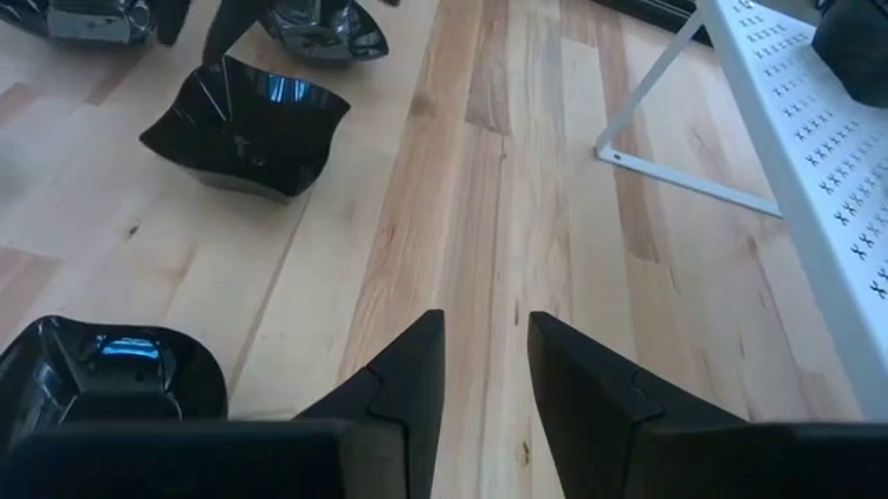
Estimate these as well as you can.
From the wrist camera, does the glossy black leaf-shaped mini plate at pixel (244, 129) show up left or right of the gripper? I'd say left.
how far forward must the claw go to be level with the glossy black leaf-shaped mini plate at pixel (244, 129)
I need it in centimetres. Approx. 18.6 cm.
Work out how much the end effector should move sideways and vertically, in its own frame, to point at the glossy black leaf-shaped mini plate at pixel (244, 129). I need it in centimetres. Go 13.4 cm left and 3.0 cm up.
